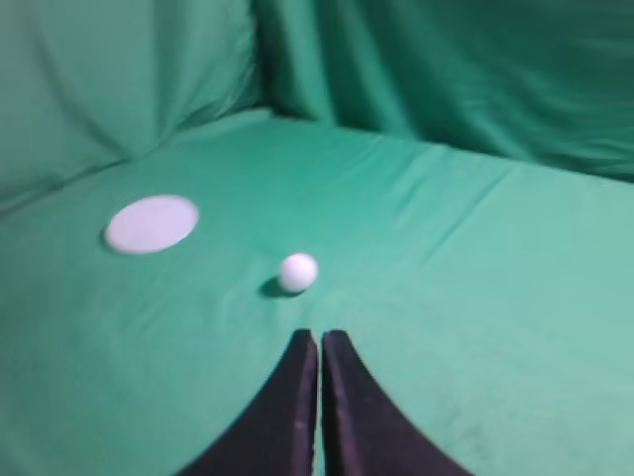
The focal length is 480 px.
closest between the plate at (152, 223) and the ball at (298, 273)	ball
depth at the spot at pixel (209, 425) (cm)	41
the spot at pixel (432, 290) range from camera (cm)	52
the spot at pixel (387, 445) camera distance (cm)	7
